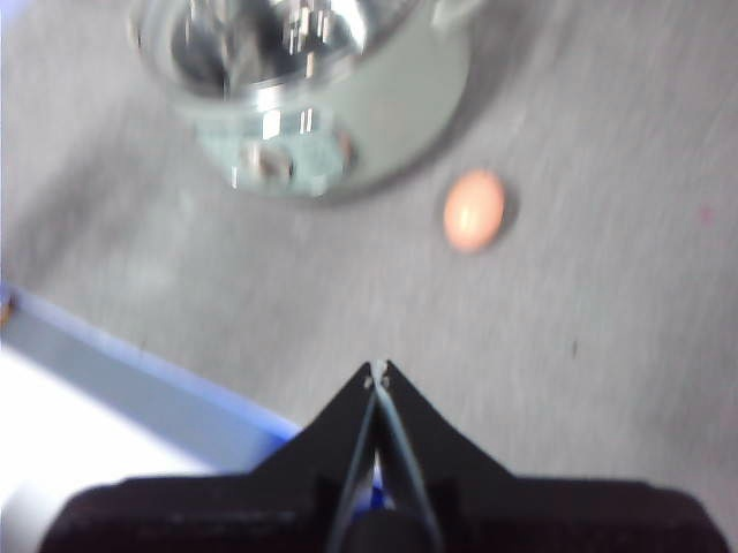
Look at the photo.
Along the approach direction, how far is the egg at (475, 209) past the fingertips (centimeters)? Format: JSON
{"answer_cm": 25.1}
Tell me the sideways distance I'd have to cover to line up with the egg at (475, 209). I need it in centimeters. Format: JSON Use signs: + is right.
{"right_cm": 7.1}
